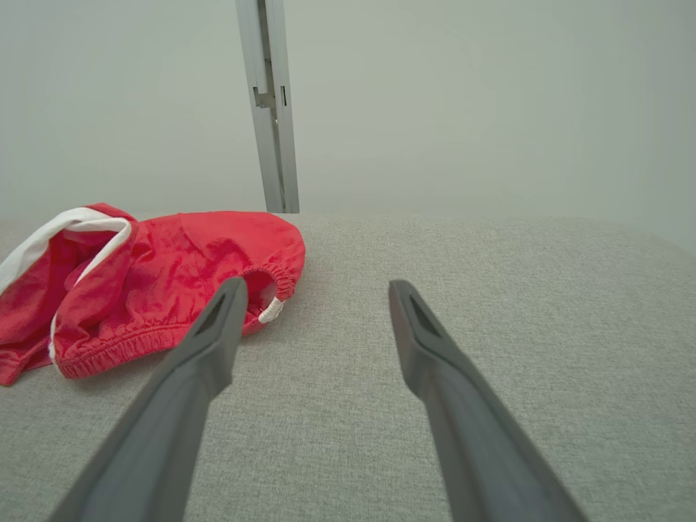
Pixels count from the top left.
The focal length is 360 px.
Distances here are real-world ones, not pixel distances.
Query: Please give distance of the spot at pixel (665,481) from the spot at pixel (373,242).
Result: 11 inches
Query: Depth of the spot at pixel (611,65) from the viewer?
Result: 25 inches
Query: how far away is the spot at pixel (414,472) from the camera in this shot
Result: 7 inches
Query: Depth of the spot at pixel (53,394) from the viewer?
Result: 9 inches
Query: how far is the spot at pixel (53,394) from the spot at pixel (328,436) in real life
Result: 7 inches
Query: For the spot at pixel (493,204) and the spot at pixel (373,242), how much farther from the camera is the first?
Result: 15 inches
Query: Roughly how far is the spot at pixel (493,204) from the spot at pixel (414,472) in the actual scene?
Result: 27 inches
